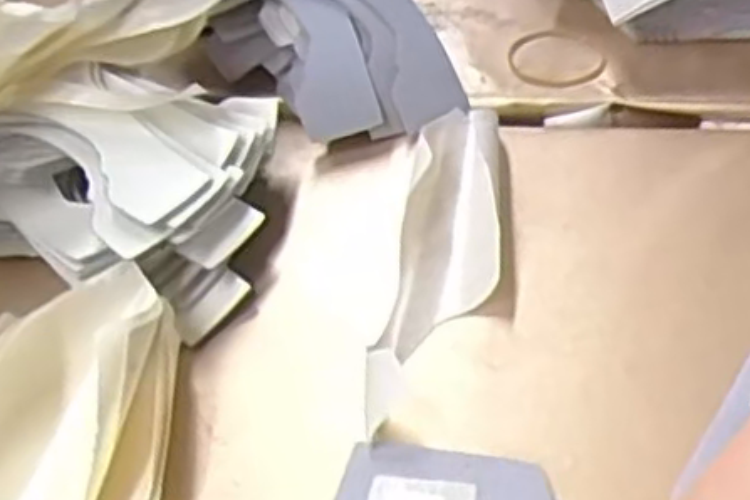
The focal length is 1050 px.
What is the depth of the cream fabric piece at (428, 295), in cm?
43.4
